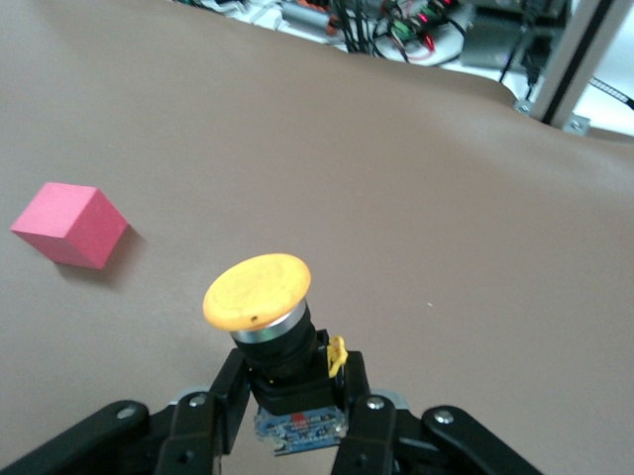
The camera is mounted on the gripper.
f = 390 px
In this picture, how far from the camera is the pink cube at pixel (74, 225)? 342 millimeters or so.
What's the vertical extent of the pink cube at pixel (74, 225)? It stands 60 millimeters high.
